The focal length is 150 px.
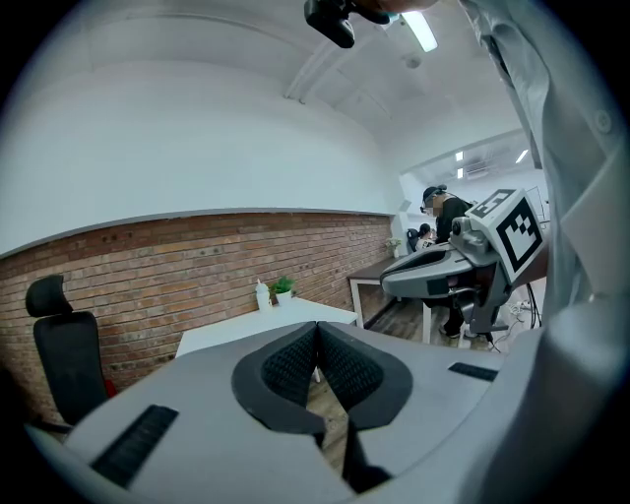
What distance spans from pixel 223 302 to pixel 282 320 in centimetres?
43.3

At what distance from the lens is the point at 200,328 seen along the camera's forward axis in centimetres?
73.8

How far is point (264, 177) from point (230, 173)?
0.805ft

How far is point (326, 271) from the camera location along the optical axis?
1.43 m

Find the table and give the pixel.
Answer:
(247, 334)

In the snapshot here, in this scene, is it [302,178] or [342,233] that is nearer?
[302,178]

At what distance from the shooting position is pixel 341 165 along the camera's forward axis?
1606mm

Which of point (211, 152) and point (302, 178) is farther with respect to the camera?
point (302, 178)

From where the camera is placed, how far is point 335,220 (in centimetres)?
161.1

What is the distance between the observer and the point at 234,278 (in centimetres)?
93.7

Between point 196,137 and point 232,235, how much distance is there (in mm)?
772

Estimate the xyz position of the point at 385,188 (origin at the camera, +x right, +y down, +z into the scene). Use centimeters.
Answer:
(119.8, -105.4, 227.7)

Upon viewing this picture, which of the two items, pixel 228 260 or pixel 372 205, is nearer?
pixel 228 260

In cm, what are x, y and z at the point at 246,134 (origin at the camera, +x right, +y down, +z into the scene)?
(-55.0, -93.6, 95.2)

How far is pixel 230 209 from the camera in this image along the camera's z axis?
869 mm

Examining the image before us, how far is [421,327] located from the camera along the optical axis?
1415 millimetres

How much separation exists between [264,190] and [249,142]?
448 millimetres

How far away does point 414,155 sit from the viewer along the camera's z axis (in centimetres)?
204.1
